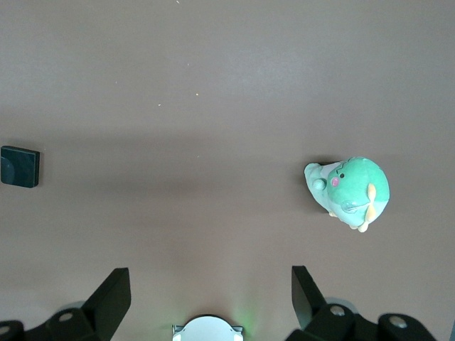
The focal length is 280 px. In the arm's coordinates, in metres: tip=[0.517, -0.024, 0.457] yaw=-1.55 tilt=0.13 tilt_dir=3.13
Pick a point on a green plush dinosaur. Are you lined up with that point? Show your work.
Green plush dinosaur: at (348, 192)
Where the gripper would land: (223, 147)
Gap right in the picture ≈ 0.215 m
Gap up in the picture ≈ -0.052 m
Picture right, in the arm's axes = (cos(yaw), sin(yaw)) = (cos(-1.55), sin(-1.55)) = (0.021, -1.000)
Picture up, in the arm's axes = (-sin(yaw), cos(yaw)) = (1.000, 0.021)
Move = gap right × picture right + gap up × picture up = 0.215 × (0.021, -1.000) + (-0.052) × (1.000, 0.021) = (-0.047, -0.216) m
New position = tip + move = (0.517, -0.024) + (-0.047, -0.216) = (0.470, -0.240) m
Length of the move = √((-0.047)² + (-0.216)²) = 0.221 m
Lined up (within 0.02 m)? 0.221 ≥ 0.02, so no
